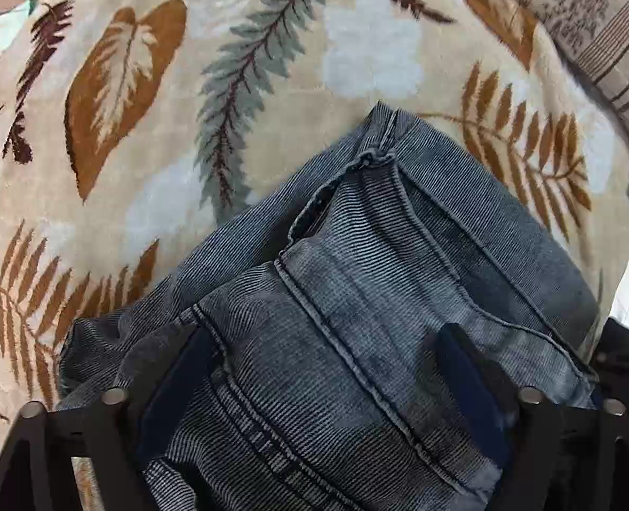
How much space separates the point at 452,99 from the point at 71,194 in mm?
281

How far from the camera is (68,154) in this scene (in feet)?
0.60

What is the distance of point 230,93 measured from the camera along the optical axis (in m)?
0.20

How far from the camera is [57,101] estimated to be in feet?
0.60

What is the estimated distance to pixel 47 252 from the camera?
0.17 meters

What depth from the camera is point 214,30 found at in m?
0.20

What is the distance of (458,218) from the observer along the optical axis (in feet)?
0.51

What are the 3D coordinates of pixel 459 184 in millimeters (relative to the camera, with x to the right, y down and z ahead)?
(78, -37, 162)

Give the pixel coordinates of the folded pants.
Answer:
(339, 316)

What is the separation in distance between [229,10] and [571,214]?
0.32m

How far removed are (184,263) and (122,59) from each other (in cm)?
18.7

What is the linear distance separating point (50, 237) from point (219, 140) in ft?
0.46

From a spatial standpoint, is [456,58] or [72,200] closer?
[72,200]

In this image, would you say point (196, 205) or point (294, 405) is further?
point (196, 205)

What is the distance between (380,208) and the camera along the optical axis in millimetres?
155

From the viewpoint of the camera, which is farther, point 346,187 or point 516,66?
point 516,66

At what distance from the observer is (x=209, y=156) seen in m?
0.19

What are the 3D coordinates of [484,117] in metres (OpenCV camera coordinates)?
(0.125, -0.100, 0.202)
